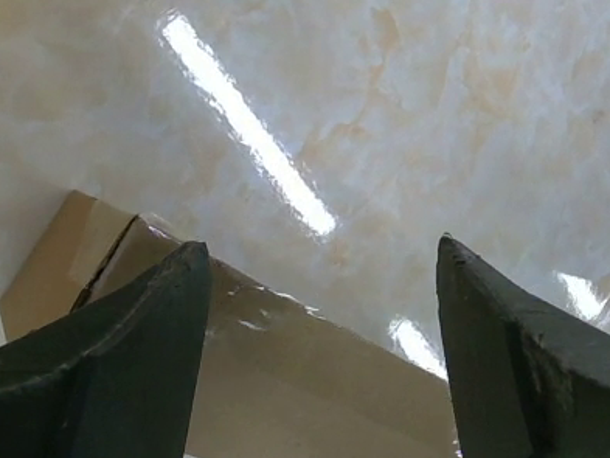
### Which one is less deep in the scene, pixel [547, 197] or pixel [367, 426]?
pixel [367, 426]

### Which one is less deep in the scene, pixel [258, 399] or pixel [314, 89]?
pixel [258, 399]

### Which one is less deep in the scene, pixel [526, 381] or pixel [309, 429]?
pixel [526, 381]

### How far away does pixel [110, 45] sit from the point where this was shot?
~0.231 m

